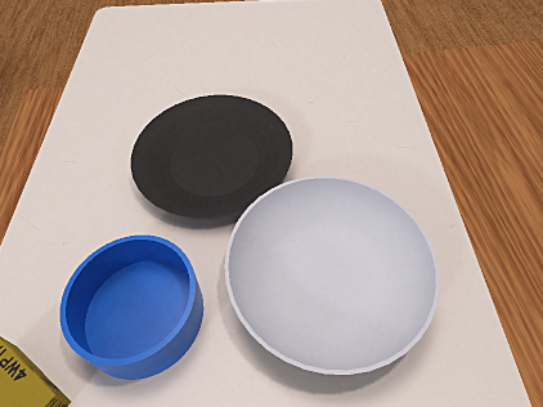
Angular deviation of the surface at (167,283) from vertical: 90 deg
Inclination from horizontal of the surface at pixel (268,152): 27 deg
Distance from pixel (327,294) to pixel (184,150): 22 centimeters
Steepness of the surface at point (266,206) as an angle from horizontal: 60 deg
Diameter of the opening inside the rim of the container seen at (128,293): 9 centimeters
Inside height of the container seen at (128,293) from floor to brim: 4 centimeters
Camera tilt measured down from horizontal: 56 deg
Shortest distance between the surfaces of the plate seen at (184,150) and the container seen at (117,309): 4 centimeters
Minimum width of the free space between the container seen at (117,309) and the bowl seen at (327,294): 2 centimeters
